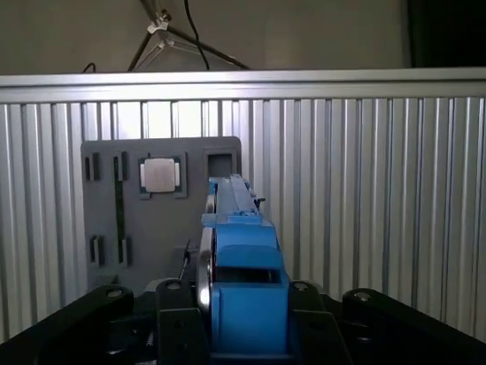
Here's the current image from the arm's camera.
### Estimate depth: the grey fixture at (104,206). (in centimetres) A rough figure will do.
~45 centimetres

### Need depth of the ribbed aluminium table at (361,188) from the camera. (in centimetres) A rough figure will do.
~46 centimetres

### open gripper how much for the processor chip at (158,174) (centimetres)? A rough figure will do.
~5 centimetres

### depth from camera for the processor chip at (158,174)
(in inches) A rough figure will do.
~17 inches

